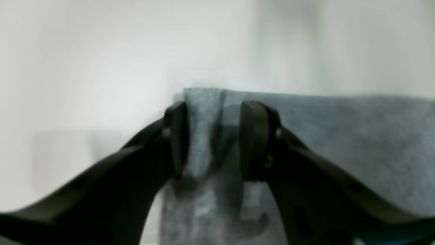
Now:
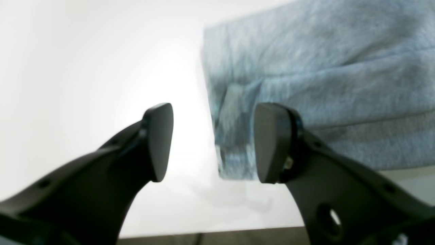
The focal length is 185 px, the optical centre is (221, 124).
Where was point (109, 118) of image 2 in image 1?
out of view
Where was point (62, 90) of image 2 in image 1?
out of view
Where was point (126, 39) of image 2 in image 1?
out of view
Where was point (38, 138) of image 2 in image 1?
out of view
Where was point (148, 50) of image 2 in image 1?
out of view
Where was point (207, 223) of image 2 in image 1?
out of view
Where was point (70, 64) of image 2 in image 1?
out of view
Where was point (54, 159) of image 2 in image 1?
out of view
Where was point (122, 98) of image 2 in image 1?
out of view
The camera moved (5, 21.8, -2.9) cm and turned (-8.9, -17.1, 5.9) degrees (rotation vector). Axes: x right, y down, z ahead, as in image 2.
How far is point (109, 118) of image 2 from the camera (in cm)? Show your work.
Same point in image 1: out of view, so can't triangulate
Depth ≈ 22.9 cm
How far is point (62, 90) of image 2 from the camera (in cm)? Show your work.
Same point in image 1: out of view, so can't triangulate
Depth ≈ 23.2 cm
